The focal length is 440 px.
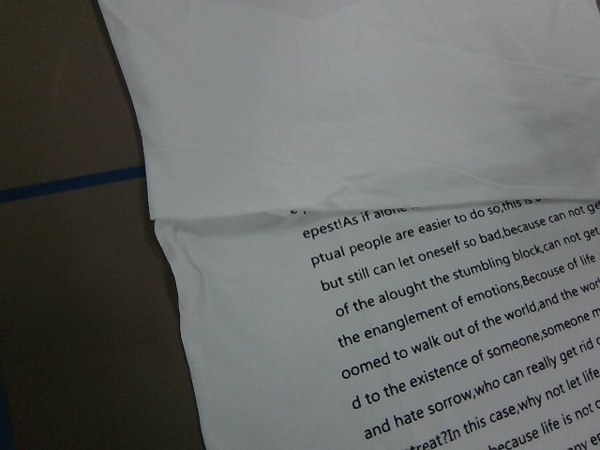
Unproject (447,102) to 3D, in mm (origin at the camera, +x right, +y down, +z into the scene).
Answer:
(137, -116, 405)

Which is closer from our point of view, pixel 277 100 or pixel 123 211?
pixel 123 211

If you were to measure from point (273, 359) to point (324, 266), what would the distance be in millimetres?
81

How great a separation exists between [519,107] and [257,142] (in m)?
0.257

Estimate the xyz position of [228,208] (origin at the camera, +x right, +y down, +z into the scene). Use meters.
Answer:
(-0.056, -0.015, 0.339)

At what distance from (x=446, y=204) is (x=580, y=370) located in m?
0.176

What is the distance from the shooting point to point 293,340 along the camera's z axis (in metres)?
0.325

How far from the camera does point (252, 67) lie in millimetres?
377

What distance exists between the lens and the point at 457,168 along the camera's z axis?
38.9 cm

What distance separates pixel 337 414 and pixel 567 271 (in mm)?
241

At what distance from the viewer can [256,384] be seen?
31.2 centimetres

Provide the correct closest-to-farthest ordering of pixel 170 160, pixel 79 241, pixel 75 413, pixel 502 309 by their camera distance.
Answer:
pixel 75 413 → pixel 79 241 → pixel 170 160 → pixel 502 309

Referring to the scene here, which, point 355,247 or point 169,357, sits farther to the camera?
point 355,247

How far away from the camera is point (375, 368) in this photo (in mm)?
331

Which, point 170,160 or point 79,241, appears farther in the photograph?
point 170,160

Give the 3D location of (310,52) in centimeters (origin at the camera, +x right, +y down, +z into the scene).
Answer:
(0.9, -15.8, 39.3)

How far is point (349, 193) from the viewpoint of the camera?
363mm

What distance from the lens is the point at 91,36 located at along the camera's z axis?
1.177ft

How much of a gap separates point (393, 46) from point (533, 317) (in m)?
0.274

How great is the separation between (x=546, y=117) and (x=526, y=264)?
0.492 feet

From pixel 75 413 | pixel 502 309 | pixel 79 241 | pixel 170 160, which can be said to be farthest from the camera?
pixel 502 309

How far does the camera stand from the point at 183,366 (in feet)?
1.006

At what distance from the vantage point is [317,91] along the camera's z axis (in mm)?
383
